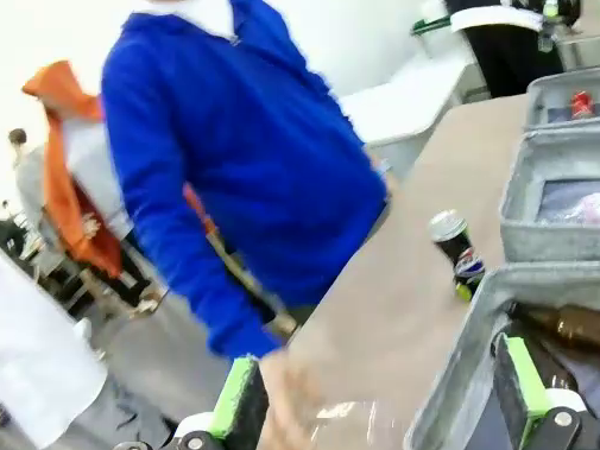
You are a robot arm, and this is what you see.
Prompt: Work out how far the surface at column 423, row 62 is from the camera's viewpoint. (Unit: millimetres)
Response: The depth is 2164 millimetres.

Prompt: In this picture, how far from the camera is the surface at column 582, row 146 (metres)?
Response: Maybe 0.643 metres.

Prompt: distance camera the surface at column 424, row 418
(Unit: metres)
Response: The depth is 0.387 metres.

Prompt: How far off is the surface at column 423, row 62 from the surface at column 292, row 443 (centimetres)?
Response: Estimated: 214.7 centimetres.

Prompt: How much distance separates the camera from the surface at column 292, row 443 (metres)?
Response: 0.487 metres or so.

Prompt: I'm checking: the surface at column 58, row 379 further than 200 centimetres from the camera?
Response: no

